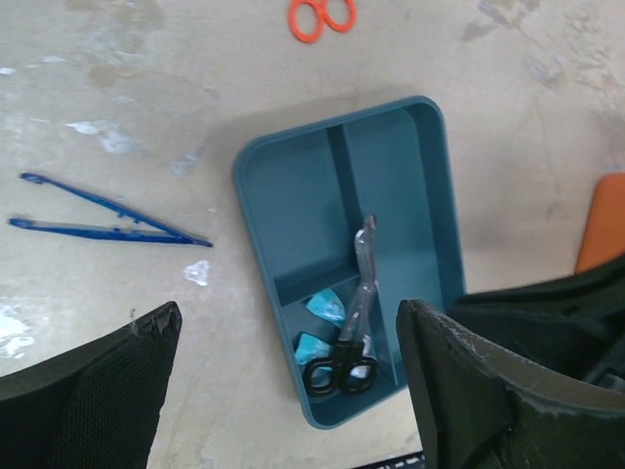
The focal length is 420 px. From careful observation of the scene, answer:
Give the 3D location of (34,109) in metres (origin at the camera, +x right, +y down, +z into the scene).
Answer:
(-0.146, -0.065, 0.221)

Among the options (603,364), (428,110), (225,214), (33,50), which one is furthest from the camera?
(428,110)

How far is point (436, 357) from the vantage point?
12.0 cm

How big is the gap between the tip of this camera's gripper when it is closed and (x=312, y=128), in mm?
140

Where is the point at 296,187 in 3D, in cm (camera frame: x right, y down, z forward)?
(-1.1, -3.2, 28.8)

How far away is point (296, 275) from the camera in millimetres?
300

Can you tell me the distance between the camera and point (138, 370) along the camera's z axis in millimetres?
112

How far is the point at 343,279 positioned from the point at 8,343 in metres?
0.203

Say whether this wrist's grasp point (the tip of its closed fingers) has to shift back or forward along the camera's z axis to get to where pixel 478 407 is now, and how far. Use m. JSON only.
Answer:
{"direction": "back", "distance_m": 0.058}

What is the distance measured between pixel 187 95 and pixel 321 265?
5.68 inches

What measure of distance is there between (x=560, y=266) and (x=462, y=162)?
178 mm

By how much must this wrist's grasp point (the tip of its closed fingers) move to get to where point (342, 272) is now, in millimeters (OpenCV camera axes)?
(27, 1, 155)

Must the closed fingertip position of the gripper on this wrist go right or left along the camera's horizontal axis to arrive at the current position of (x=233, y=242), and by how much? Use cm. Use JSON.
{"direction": "left", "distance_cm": 4.6}

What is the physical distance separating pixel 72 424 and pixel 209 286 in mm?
196

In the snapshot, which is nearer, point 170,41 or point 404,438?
point 170,41

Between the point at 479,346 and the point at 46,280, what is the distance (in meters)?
0.236

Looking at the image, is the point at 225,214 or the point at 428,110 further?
the point at 428,110

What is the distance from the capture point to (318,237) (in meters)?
0.302

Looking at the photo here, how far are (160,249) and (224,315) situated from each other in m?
0.062

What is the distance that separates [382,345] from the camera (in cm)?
33.1

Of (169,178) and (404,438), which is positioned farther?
(404,438)

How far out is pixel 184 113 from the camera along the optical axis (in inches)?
9.88

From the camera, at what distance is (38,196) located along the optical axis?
229mm

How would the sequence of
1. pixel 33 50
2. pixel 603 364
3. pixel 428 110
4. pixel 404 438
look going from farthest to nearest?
pixel 404 438 → pixel 428 110 → pixel 33 50 → pixel 603 364

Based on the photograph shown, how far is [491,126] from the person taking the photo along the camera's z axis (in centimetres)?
35.1

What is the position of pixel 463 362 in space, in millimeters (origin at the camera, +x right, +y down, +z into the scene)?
(36, 30, 98)

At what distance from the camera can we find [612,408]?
0.169ft
